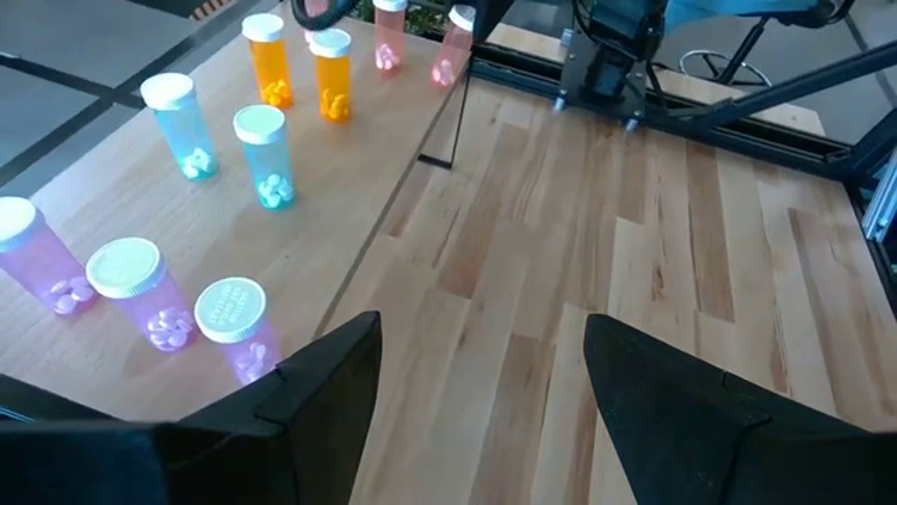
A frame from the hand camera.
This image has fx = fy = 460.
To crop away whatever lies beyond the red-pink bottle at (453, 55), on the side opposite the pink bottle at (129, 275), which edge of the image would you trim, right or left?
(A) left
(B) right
(B)

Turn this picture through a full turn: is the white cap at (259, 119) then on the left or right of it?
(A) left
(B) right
(A)

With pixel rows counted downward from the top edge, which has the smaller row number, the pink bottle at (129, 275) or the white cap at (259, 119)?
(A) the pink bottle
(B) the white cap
(B)

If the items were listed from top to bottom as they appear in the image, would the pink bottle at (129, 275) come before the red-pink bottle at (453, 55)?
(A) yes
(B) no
(B)

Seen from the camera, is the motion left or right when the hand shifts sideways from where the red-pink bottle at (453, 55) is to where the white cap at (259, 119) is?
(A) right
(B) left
(B)

